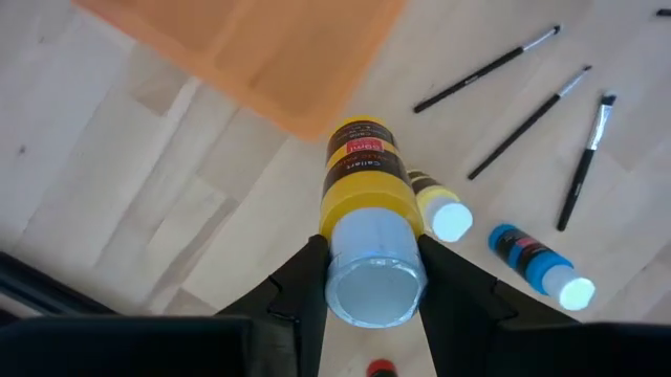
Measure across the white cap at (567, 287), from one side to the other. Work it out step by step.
Real size: about 2.3 cm
Opposite edges: (558, 301), (577, 274)
Size in pixels = sqrt((577 - 558)^2 + (301 - 274)^2) = 33 px
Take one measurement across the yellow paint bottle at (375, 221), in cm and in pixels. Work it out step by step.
Real size: about 3.1 cm
Opposite edges: (319, 225), (421, 219)
Size in pixels = sqrt((421 - 319)^2 + (225 - 219)^2) = 102 px
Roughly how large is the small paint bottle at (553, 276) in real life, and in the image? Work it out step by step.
Real size: about 10.1 cm
Opposite edges: (490, 235), (590, 300)
Size in pixels = sqrt((590 - 490)^2 + (300 - 235)^2) = 119 px
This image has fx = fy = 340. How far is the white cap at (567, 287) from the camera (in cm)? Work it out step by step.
Depth = focal length * real size / size in pixels = 340 * 2.3 / 33 = 23.7 cm
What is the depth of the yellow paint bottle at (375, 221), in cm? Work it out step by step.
Depth = focal length * real size / size in pixels = 340 * 3.1 / 102 = 10.3 cm
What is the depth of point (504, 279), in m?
0.350
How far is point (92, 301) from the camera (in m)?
0.323
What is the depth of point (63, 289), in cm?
31.4
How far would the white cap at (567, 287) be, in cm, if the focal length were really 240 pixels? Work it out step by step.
Depth = focal length * real size / size in pixels = 240 * 2.3 / 33 = 16.7 cm
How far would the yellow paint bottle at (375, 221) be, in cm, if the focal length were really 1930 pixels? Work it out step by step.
Depth = focal length * real size / size in pixels = 1930 * 3.1 / 102 = 58.7 cm
